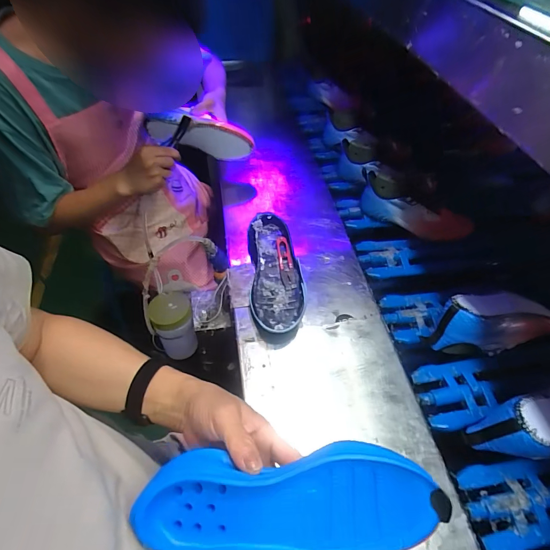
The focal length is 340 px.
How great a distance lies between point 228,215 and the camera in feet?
2.38

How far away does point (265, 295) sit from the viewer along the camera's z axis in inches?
22.58

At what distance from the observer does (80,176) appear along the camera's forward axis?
2.378 feet

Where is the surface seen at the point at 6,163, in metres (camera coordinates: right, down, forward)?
(-0.501, -0.209, 0.637)

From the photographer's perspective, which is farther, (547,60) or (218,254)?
(218,254)

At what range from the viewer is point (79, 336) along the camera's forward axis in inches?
15.98

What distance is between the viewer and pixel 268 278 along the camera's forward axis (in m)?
0.59

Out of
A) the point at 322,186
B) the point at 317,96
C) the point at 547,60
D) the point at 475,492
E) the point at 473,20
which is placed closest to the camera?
the point at 547,60

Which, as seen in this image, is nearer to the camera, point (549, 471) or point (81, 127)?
point (549, 471)

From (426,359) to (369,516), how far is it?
0.34m

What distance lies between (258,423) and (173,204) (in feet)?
2.22

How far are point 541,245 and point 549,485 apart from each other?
20.17 inches

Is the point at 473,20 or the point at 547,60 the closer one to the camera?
the point at 547,60

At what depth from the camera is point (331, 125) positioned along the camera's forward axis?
0.97 m

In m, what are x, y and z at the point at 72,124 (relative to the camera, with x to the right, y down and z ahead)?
(-0.394, -0.293, 0.664)

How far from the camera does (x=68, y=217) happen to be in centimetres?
72.6

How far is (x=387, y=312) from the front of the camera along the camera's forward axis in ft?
2.00

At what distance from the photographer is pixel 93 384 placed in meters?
0.38

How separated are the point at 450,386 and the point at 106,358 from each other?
0.49 metres

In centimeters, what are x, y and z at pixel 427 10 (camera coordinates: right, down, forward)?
(20.3, -35.1, 45.3)

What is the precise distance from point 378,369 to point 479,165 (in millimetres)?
813

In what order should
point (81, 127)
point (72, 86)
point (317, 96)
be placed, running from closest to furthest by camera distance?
point (72, 86)
point (81, 127)
point (317, 96)
